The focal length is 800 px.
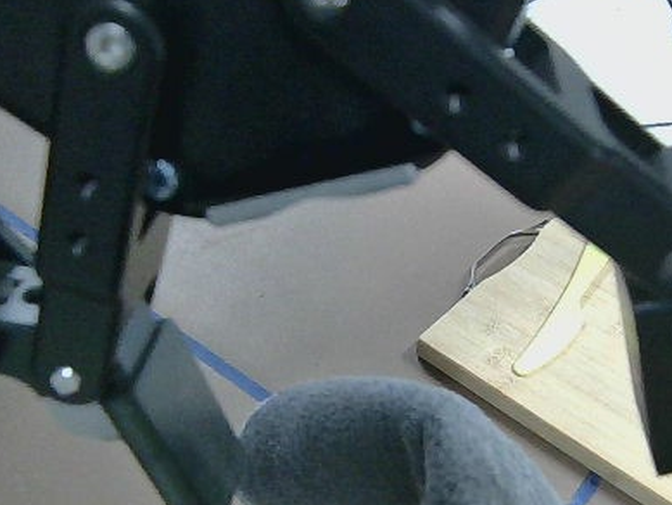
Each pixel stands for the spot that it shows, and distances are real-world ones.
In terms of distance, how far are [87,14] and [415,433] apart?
0.13 metres

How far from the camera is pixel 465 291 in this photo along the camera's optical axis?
584mm

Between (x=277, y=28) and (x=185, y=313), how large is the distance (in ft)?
1.60

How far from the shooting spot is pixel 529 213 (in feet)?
2.15

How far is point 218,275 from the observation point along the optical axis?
604 millimetres

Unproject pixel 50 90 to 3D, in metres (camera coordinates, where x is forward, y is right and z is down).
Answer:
(0.112, -0.038, -0.021)

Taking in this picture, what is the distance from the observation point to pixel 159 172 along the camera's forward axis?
4.59 inches

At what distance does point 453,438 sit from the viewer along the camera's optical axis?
184 mm

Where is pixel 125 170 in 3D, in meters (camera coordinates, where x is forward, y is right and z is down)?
(0.112, -0.028, -0.011)

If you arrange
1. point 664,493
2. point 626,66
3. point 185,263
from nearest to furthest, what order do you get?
point 664,493 < point 185,263 < point 626,66

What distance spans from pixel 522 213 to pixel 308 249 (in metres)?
0.18

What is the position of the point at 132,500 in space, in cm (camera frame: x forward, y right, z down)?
(46.4, -11.7, 14.3)

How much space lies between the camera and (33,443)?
1.625 feet

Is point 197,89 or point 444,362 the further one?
point 444,362

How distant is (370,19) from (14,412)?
481mm

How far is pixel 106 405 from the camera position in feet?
0.45

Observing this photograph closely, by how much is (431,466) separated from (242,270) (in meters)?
0.44

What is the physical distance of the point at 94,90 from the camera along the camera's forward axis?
4.19 inches

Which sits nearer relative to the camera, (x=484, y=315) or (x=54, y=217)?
(x=54, y=217)

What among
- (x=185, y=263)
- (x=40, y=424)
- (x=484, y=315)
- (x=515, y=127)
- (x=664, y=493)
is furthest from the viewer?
(x=185, y=263)

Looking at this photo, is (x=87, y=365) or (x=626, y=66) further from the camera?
(x=626, y=66)

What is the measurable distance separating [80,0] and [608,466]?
437 mm

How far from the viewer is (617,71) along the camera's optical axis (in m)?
1.04
